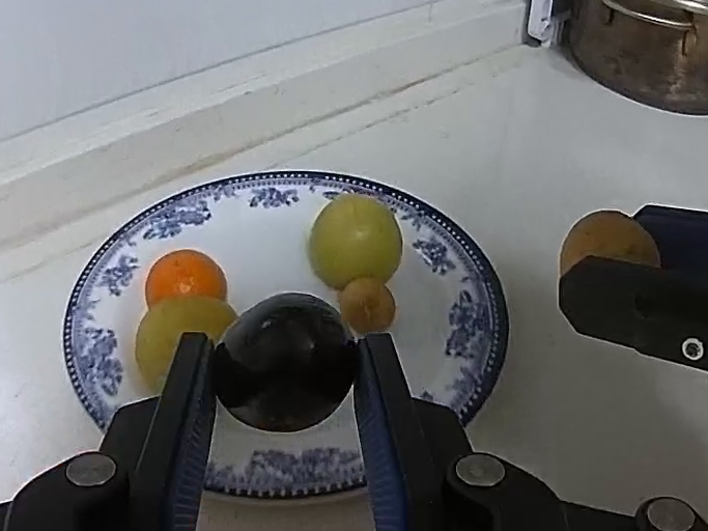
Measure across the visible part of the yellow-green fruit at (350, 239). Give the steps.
Real size: about 4.6 cm
Edges: (308, 248), (399, 230)
Size in the image = sqrt((399 - 308)^2 + (248 - 230)^2) = 93 px
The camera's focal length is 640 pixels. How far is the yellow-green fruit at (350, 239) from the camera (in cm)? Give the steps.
Depth = focal length * real size / size in the image = 640 * 4.6 / 93 = 31.7 cm
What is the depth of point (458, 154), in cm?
43.4
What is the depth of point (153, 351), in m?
0.251
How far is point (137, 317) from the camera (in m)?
0.309
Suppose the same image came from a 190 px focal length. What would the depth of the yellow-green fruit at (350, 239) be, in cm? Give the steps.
Depth = focal length * real size / size in the image = 190 * 4.6 / 93 = 9.4 cm
